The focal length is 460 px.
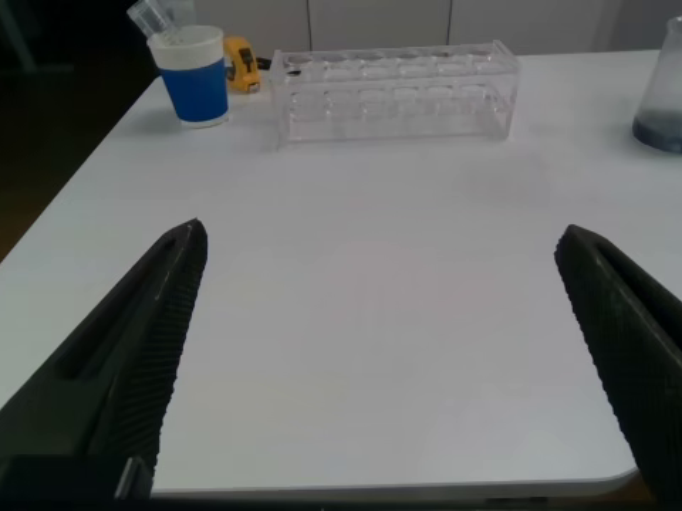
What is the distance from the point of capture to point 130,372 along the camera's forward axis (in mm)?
76

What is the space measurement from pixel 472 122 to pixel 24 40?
3546mm

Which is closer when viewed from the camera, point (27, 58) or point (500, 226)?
point (500, 226)

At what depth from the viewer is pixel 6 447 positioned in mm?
62

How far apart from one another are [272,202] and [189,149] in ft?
0.462

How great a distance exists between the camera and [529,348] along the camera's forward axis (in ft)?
0.876

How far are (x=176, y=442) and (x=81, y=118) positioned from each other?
2.602 meters

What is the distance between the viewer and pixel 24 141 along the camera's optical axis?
7.237ft

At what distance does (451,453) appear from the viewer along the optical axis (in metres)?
0.221

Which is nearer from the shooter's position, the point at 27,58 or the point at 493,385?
the point at 493,385

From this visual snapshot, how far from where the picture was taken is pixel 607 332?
9.5cm

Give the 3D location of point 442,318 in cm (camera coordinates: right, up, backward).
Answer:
(6.3, -3.9, -28.7)

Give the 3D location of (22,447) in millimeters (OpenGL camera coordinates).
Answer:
(-44, -27, -62)

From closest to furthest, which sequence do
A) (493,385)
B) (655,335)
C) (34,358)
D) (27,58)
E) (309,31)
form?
(655,335)
(493,385)
(34,358)
(309,31)
(27,58)

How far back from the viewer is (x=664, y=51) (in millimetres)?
396

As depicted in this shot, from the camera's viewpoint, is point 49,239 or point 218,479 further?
point 49,239

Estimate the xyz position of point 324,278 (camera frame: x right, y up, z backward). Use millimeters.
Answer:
(-11, -16, -319)

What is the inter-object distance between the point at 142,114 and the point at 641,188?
530mm

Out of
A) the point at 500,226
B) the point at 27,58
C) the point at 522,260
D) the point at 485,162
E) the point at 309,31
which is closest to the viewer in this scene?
the point at 522,260

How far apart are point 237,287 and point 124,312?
233 millimetres

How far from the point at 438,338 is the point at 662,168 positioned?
0.970 ft

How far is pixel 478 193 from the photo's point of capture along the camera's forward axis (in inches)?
15.37

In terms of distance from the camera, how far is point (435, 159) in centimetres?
43.5
